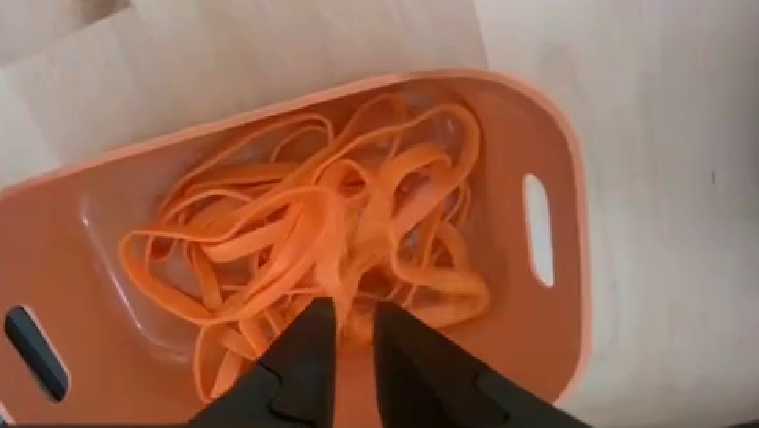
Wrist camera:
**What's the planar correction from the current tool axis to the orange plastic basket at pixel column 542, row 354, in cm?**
5.3 to the right; 2.5 down

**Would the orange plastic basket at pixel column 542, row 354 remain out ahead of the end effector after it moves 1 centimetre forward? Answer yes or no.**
Yes.

